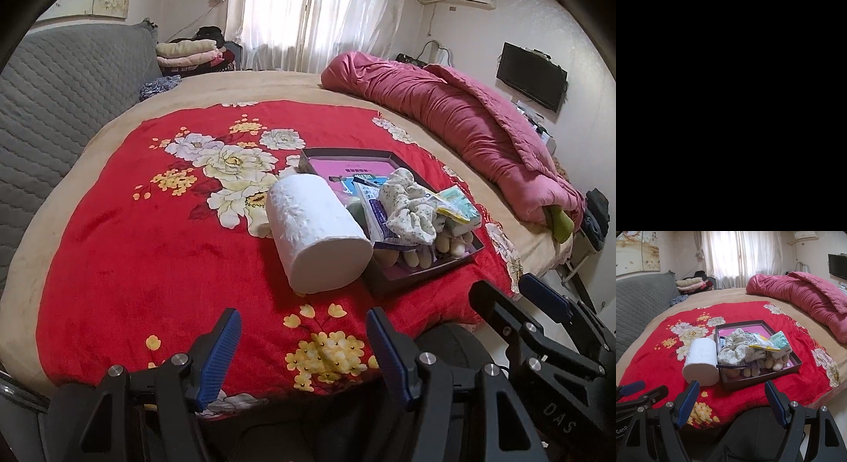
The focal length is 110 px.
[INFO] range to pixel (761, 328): 48 centimeters.
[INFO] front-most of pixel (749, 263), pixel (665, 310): Pixel (665, 310).
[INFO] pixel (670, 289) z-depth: 136 centimeters.
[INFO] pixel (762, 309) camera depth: 71 centimeters.
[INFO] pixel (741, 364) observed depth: 25 centimeters.
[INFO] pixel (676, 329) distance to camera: 59 centimeters.
